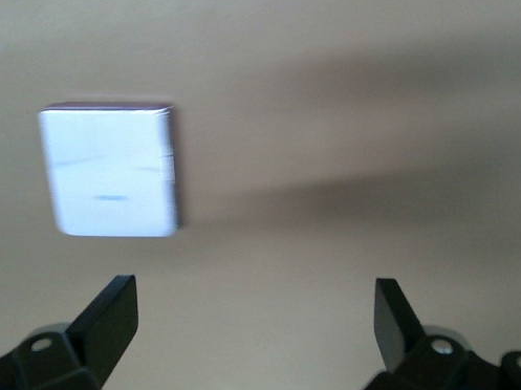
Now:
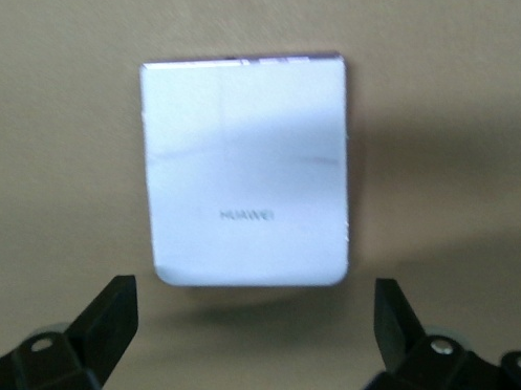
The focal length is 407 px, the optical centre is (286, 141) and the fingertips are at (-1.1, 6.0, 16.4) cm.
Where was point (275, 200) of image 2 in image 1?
[126, 191]
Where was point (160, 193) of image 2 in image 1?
[59, 185]
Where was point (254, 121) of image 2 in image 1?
[112, 145]
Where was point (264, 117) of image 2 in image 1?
[118, 144]
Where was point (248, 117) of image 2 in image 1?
[108, 143]
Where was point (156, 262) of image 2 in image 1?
[61, 223]
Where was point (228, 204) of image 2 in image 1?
[99, 192]
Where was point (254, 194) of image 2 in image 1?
[115, 187]
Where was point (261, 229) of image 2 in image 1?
[119, 206]
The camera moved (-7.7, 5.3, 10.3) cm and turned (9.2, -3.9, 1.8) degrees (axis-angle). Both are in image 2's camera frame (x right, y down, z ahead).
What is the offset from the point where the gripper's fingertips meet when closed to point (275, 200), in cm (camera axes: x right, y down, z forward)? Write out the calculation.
Match in image 1: (126, 191)
Lens distortion: small
Corrected for the turn = (126, 191) rotated by (-9.2, 3.9, -1.8) degrees = (155, 262)
Parallax in x = 155 − 275 = -120 px
Pixels from centre = 155 − 286 = -131 px
Depth = (focal length × move right − pixels from centre × move ahead) / parallax = (407 × (-7.7) − (-131) × 10.3) / (-120) = (-3133.9 − (-1349.3)) / (-120) = -1784.6 / (-120) = 14.9 cm
Right of the camera = (x − centre x) × depth / focal length = (275 − 286) × 14.9 / 407 = -0.4 cm
Down from the camera = (y − centre y) × depth / focal length = (200 − 141) × 14.9 / 407 = 2.2 cm
From the fingertips = (right, down, depth) − fingertips = (-0.4, 2.2, 14.9) − (-1.1, 6.0, 16.4) = (0.7, -3.8, -1.5) cm
Is that point where the fingertips would close? no
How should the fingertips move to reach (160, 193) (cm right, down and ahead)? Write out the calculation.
Match in image 1: (59, 185)
Lens distortion: small
Corrected for the turn = (59, 185) rotated by (-9.2, 3.9, -1.8) degrees = (90, 257)
Parallax in x = 90 − 160 = -70 px
Pixels from centre = 90 − 286 = -196 px
Depth = (focal length × move right − pixels from centre × move ahead) / parallax = (407 × (-7.7) − (-196) × 10.3) / (-70) = (-3133.9 − (-2018.8)) / (-70) = -1115.1 / (-70) = 15.9 cm
Right of the camera = (x − centre x) × depth / focal length = (160 − 286) × 15.9 / 407 = -4.9 cm
Down from the camera = (y − centre y) × depth / focal length = (193 − 141) × 15.9 / 407 = 2.0 cm
From the fingertips = (right, down, depth) − fingertips = (-4.9, 2.0, 15.9) − (-1.1, 6.0, 16.4) = (-3.8, -4.0, -0.5) cm
Is that point where the fingertips would close? no
